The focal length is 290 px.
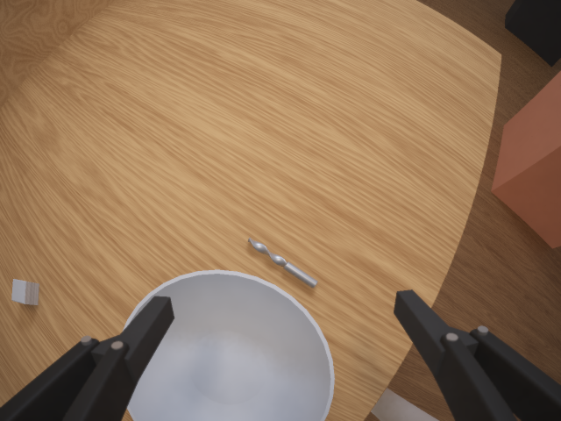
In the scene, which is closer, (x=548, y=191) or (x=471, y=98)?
(x=471, y=98)

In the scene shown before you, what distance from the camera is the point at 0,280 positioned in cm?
23.3

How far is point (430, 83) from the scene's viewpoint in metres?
0.345

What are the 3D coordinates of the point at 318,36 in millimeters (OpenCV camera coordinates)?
(55, -253, 362)

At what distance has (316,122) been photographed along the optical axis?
31.1 centimetres

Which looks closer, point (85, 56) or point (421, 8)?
point (85, 56)

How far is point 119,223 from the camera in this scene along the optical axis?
0.266 meters

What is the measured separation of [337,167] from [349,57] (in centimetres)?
17.8

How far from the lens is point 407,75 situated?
346 millimetres

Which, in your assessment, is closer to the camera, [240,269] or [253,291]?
[253,291]

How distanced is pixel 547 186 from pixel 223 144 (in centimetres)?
136.0

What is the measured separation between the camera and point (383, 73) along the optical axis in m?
0.344

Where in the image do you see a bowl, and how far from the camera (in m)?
[234, 354], 0.229 m

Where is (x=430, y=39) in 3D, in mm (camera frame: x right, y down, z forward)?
(258, -294, 383)

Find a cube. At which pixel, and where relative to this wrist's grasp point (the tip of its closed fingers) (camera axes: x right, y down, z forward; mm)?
(25,292), offset (-274, 41, 84)

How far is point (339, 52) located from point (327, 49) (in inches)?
0.69

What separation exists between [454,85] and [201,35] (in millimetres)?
385

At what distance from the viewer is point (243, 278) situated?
0.211 meters

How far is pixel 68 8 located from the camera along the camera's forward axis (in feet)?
1.070
